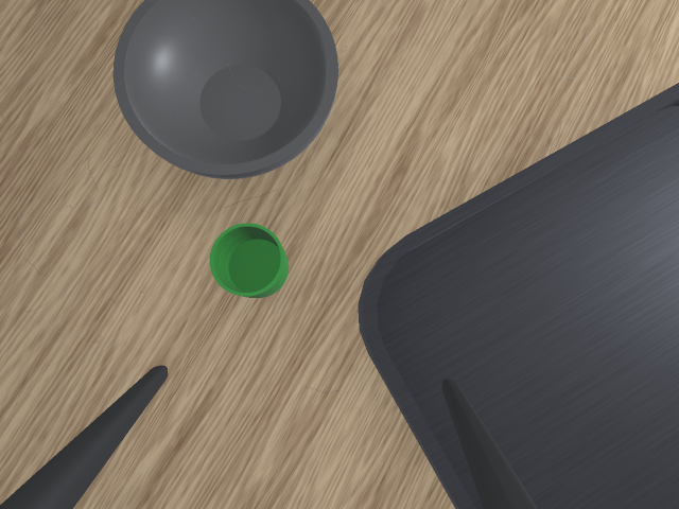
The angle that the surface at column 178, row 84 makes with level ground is 37 deg.
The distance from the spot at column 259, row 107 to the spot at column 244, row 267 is 87 mm.
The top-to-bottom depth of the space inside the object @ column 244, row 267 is 30 mm.
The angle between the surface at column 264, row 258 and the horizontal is 0 deg.
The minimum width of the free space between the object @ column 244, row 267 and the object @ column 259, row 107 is 22 mm.
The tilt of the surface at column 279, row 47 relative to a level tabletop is 38 deg.
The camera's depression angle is 82 deg.
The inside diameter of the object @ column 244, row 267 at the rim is 30 mm.
